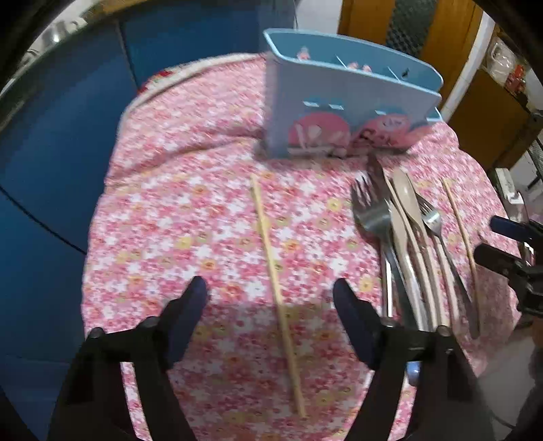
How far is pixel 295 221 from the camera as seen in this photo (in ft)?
0.521

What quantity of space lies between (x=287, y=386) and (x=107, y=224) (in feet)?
0.663

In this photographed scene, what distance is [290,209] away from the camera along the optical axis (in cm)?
16.4

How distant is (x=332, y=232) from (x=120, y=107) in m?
0.518

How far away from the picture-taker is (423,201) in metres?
0.167

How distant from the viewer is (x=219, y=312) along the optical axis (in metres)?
0.128

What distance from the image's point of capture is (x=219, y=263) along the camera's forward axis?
0.468 ft

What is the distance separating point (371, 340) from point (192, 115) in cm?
27.5

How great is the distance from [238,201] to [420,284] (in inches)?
6.59

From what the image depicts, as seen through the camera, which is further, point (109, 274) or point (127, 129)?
point (127, 129)

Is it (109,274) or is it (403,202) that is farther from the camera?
(403,202)

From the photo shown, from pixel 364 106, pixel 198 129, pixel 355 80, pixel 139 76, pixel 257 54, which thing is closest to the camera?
pixel 355 80

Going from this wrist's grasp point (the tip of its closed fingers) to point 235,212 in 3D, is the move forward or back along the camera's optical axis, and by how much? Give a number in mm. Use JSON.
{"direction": "forward", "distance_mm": 32}

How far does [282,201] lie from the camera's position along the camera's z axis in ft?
0.550

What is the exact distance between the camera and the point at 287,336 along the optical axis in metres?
0.122

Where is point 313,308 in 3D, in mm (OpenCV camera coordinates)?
(29, 55, 131)

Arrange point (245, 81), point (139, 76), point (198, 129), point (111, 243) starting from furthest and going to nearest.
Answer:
point (139, 76) > point (245, 81) > point (198, 129) > point (111, 243)

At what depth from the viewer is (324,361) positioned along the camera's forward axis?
0.114m

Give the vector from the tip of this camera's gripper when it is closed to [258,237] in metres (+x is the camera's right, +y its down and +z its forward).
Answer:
(-0.009, -0.027, 0.023)

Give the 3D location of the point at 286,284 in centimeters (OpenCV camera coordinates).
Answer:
(1.1, 3.9, 13.8)

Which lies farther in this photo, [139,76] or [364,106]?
[139,76]

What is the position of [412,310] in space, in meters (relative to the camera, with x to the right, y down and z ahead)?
(0.109, 0.065, 0.124)

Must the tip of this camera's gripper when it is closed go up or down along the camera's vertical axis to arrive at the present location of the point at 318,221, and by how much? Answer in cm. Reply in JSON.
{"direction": "up", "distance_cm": 3.9}

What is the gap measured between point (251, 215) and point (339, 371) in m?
0.133

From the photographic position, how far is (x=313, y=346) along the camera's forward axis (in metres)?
0.119

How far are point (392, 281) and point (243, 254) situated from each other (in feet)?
0.377

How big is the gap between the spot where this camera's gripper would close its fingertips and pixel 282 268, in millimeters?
16
